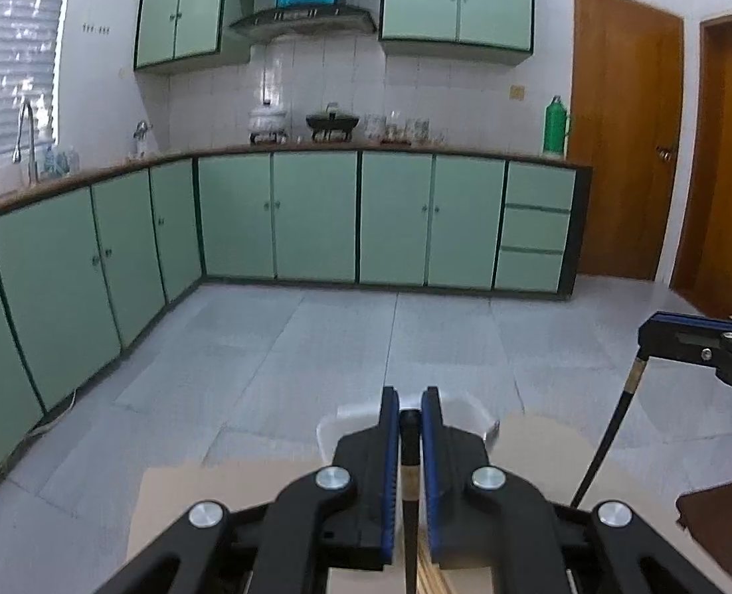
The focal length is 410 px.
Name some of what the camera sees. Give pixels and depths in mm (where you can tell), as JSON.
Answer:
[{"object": "grey tiled floor", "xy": [307, 352], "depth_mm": 1631}, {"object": "brown table", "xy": [165, 497], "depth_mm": 372}, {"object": "brown stool", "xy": [729, 524]}, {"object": "black chopstick", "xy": [410, 537]}]

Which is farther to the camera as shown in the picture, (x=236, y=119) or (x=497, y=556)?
(x=236, y=119)

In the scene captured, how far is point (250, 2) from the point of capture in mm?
2047

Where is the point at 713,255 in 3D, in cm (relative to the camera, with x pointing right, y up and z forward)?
(229.3, 29.0, 198.2)

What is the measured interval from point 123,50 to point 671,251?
385.0 cm

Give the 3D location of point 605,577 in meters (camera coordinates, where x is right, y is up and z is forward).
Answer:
(0.039, -0.049, 0.048)

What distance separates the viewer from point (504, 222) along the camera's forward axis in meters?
1.956

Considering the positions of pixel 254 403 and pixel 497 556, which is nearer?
pixel 497 556

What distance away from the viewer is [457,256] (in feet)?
6.779

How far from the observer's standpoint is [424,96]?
224.6cm

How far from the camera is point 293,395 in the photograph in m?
1.363

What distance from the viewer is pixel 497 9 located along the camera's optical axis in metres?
1.606

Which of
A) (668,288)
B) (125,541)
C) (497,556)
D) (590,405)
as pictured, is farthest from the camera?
(668,288)

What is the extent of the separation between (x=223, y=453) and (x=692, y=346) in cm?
119.2

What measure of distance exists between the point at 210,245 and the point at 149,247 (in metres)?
0.539

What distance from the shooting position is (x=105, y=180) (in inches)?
51.82

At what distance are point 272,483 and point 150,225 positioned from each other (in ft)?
5.469

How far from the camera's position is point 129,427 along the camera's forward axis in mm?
1148
